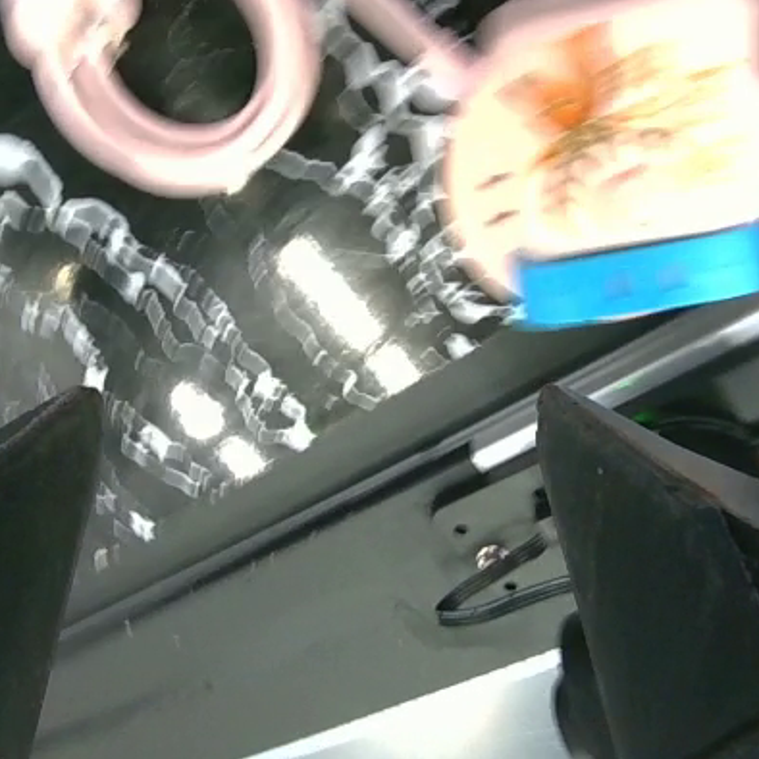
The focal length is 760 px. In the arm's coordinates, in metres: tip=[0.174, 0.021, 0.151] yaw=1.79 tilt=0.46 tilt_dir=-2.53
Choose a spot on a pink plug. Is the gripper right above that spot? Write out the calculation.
Pink plug: at (609, 147)
Going straight down, the gripper lands at: (396, 194)
Error right in the picture: about 0.057 m
Error up in the picture: about 0.041 m
Picture right, in the arm's axes = (cos(yaw), sin(yaw)) = (cos(1.79), sin(1.79)) = (-0.217, 0.976)
Picture up, in the arm's axes = (-sin(yaw), cos(yaw)) = (-0.976, -0.217)
Move = error right * picture right + error up * picture up = 0.057 * (-0.217, 0.976) + 0.041 * (-0.976, -0.217) = (-0.052, 0.047) m
New position = tip + move = (0.174, 0.021) + (-0.052, 0.047) = (0.122, 0.068) m
Distance to move = sqrt((-0.052)^2 + 0.047^2) = 0.070 m
Lined up (within 0.02 m)? 0.070 >= 0.02, so no
